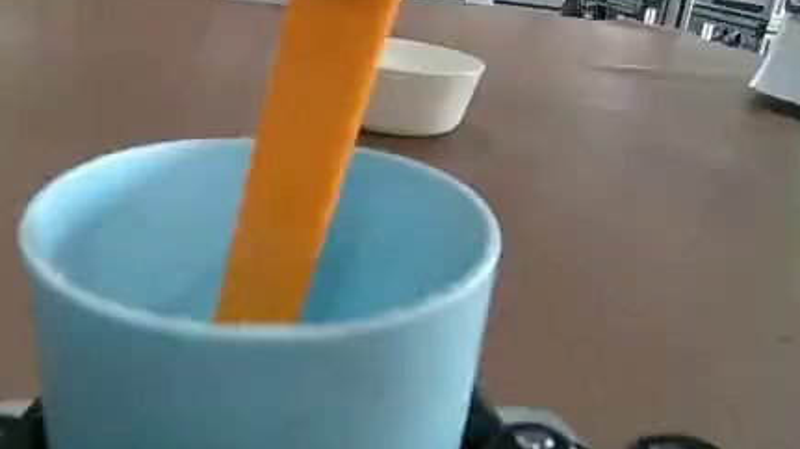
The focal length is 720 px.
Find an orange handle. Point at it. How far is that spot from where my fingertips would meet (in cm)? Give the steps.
Where the fingertips would meet: at (275, 353), depth ≈ 15.6 cm
Orange handle: at (314, 128), depth ≈ 11.0 cm
Ahead = object depth - fingertip depth = 11.0 - 15.6 = -4.6 cm
Right of the fingertips ≈ 0.8 cm
Down from the fingertips ≈ -4.9 cm
Straight-line distance = sqrt(ahead^2 + right^2 + down^2) = sqrt((-4.6)^2 + 0.8^2 + (-4.9)^2) = 6.8 cm
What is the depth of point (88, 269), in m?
0.115
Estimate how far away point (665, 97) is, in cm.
69.8
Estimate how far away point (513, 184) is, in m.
0.403
